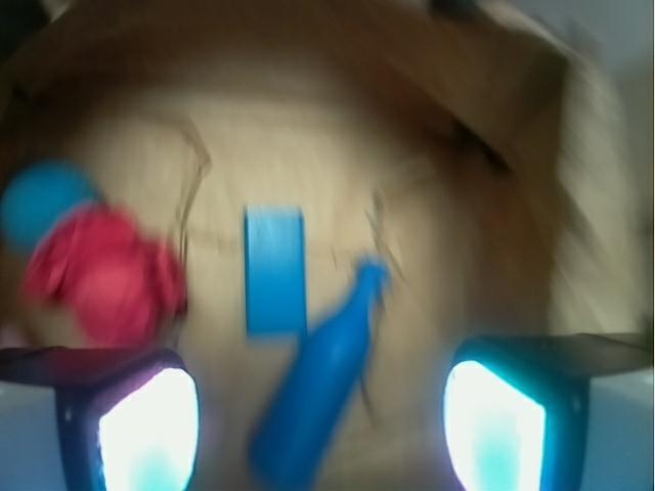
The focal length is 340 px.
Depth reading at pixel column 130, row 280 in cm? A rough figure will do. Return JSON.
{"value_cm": 12}
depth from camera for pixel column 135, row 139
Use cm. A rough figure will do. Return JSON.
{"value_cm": 16}
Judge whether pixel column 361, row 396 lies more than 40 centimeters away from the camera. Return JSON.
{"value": false}
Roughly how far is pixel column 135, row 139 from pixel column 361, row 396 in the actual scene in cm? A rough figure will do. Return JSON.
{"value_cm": 17}
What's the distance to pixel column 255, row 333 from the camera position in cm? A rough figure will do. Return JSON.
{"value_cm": 16}
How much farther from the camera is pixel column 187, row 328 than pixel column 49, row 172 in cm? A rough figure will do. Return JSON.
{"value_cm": 3}
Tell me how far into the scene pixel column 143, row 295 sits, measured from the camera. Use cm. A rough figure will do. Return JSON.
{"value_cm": 12}
